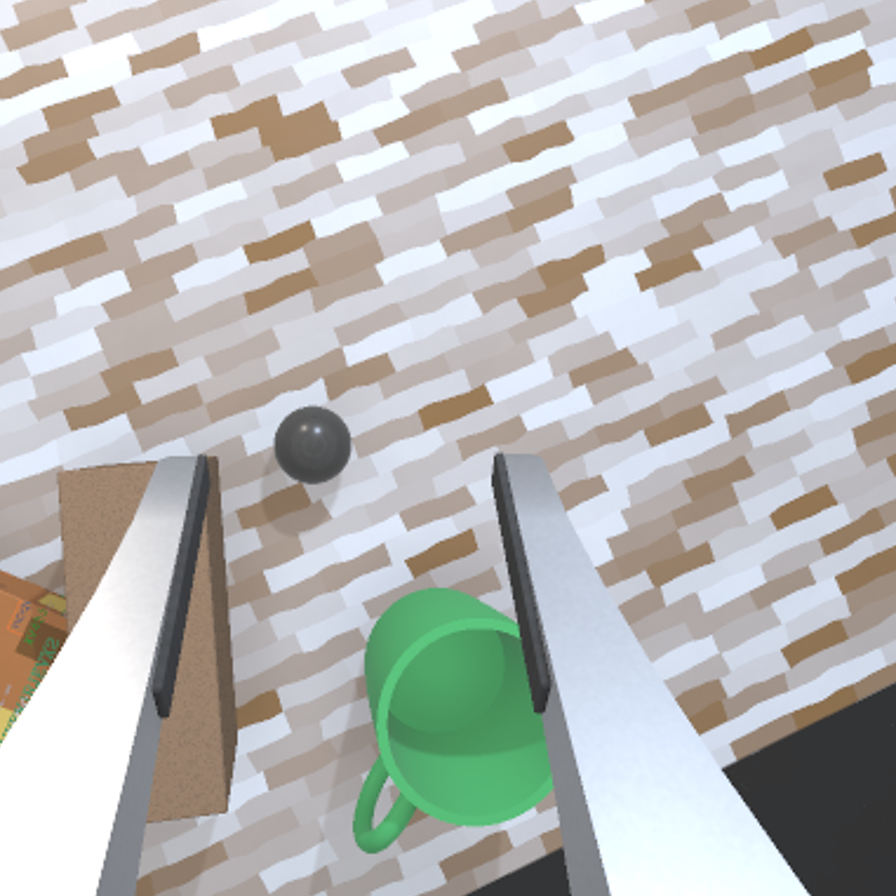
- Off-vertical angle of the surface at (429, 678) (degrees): 90
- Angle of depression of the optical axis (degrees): 79
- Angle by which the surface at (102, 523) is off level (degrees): 0
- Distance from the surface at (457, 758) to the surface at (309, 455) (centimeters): 17.7
